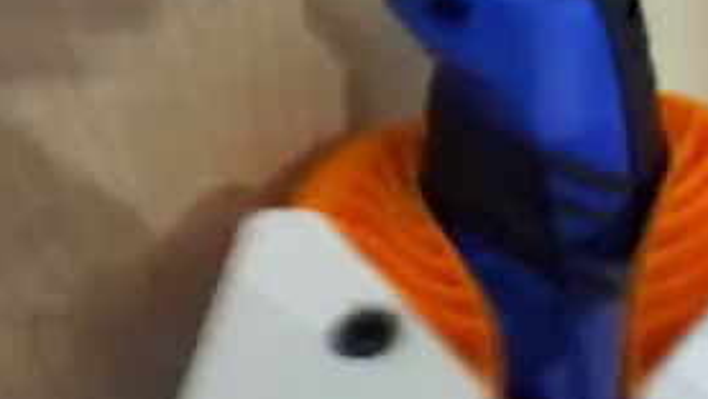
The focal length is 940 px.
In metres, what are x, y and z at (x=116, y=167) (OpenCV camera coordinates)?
(-0.038, -0.006, 0.165)

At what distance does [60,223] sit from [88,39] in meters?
0.03

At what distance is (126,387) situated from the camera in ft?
0.58

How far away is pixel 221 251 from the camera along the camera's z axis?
0.18 m

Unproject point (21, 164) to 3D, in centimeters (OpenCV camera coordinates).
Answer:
(-5.0, -0.6, 15.6)

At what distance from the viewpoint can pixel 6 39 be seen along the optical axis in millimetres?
149

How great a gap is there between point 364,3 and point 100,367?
0.08 m

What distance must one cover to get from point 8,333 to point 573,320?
0.09m

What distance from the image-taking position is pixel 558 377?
166mm

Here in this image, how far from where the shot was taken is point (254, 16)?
0.17 metres

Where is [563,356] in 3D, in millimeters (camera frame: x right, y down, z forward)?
(37, 28, 165)

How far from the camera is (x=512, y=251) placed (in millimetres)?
165

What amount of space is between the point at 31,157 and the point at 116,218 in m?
0.02

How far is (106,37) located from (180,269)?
0.04 m

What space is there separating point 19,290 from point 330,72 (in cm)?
6.5

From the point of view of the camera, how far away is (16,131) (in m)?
0.15

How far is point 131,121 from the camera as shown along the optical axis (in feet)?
0.54

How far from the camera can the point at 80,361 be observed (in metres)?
0.17
